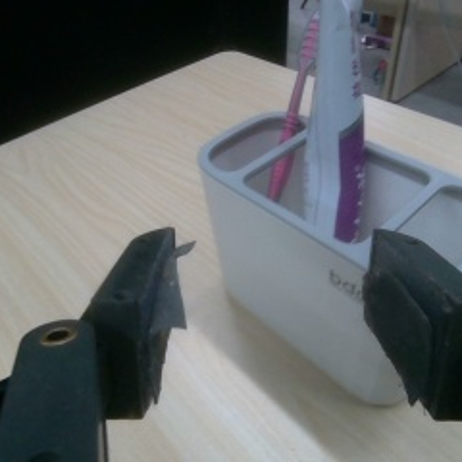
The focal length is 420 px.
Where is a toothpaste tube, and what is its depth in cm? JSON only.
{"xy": [335, 141], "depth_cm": 21.5}
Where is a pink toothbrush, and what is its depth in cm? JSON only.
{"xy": [282, 168], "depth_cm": 23.9}
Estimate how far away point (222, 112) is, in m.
0.494
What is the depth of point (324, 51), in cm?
19.1
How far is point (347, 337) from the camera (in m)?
0.207
